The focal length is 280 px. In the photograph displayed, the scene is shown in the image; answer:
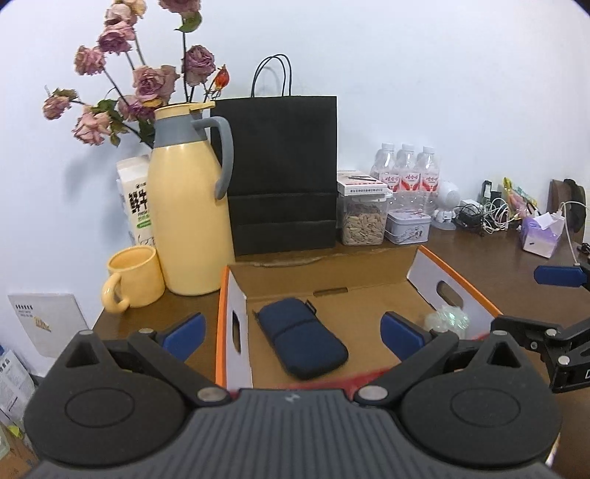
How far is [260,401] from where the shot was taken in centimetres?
5.6

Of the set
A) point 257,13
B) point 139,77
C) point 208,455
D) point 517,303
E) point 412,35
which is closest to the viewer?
point 208,455

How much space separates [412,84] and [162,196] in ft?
2.153

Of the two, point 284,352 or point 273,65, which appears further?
point 273,65

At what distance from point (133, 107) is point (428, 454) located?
0.511 metres

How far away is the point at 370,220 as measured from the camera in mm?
587

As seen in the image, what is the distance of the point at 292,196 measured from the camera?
0.558 m

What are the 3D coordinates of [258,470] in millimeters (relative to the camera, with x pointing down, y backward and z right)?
(39, -36, -6)

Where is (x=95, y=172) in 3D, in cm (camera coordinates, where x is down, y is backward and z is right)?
(-18.9, -56.0, -51.3)

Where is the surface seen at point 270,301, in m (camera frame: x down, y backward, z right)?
(0.088, -0.426, -0.035)

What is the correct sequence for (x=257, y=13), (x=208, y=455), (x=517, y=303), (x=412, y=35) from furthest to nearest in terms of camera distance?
(x=412, y=35) → (x=257, y=13) → (x=517, y=303) → (x=208, y=455)

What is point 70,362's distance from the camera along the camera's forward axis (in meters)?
0.062

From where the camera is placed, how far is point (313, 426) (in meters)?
0.048

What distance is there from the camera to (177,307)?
1.371 feet

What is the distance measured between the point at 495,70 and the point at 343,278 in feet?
2.836

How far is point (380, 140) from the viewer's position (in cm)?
64.4

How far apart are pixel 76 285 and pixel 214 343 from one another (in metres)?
0.667

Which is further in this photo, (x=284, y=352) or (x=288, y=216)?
(x=288, y=216)

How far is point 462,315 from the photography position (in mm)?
296

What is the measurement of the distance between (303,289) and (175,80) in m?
0.414

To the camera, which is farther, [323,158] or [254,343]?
[323,158]

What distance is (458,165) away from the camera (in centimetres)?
70.0

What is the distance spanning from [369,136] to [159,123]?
1.614 ft
